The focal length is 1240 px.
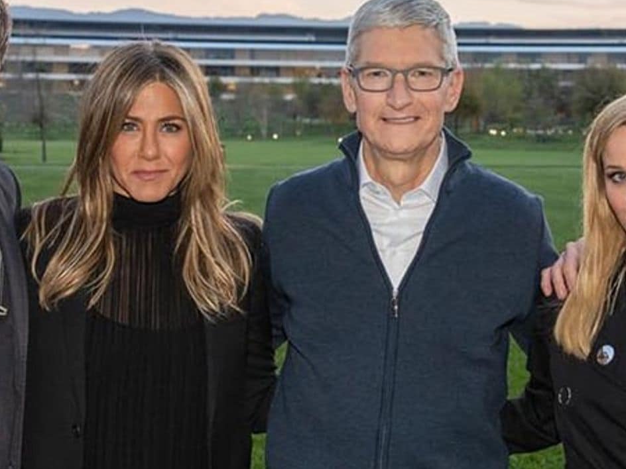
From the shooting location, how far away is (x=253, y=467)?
8.67 metres

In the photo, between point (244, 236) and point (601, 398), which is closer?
point (601, 398)

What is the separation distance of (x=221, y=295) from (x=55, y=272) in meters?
0.53

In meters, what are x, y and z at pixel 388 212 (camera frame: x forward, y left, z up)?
(3.93, -0.24, 0.07)

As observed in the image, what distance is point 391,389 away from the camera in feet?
12.1

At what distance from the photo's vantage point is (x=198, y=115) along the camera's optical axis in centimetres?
414

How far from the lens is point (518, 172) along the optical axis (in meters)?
49.6

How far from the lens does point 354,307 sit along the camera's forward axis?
3.77 meters

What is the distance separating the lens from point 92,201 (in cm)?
412

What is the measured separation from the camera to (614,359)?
3450 mm

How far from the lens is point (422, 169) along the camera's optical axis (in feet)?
13.0

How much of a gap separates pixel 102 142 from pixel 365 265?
0.96m

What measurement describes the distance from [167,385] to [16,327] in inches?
20.7

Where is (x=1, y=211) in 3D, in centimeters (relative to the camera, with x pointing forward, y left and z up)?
(420, 103, 7)

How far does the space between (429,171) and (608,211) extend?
0.60 metres

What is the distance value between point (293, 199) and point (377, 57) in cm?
55

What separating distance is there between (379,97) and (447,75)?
243mm

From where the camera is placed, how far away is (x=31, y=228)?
4.26m

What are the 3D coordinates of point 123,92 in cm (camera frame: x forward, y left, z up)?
(405, 61, 46)
